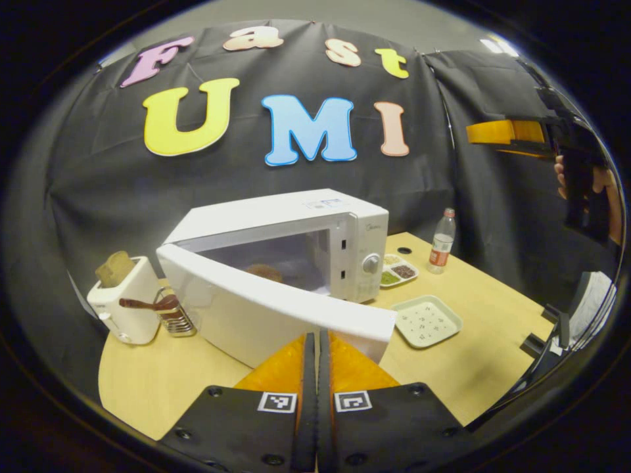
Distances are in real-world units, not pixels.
Prompt: I want to know how far the spot at (400, 158) is from the spot at (326, 110).
Response: Around 42.0 centimeters, point to point.

Prompt: I want to know how far the spot at (174, 240) is from the spot at (440, 255).
Response: Around 70.8 centimeters, point to point.

Prompt: I want to know how far the spot at (319, 135) is from the spot at (473, 179).
Response: Around 79.1 centimeters, point to point.

Prompt: From this vantage point, how far off is the spot at (400, 158)?
Response: 85.5 centimeters.

